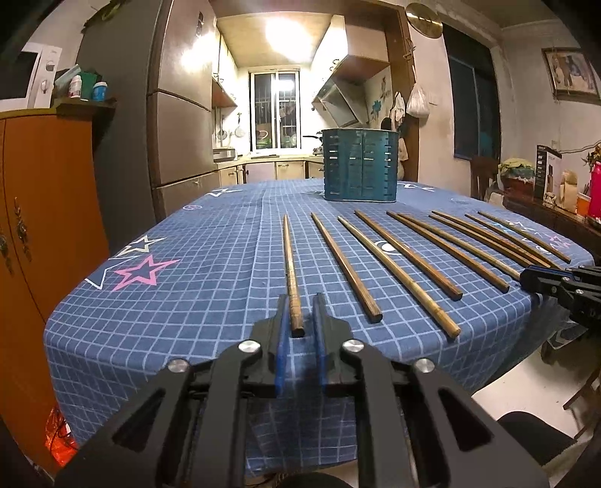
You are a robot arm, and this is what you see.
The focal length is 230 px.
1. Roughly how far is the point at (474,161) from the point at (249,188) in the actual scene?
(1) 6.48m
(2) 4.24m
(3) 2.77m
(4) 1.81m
4
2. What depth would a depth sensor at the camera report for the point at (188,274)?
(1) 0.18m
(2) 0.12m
1
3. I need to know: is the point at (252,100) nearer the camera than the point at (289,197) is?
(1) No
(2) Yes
1
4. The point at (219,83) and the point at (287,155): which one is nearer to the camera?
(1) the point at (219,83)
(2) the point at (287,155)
1
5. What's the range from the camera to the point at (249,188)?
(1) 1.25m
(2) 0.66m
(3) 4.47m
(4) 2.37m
2
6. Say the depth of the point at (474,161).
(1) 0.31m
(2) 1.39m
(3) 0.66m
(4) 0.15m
2
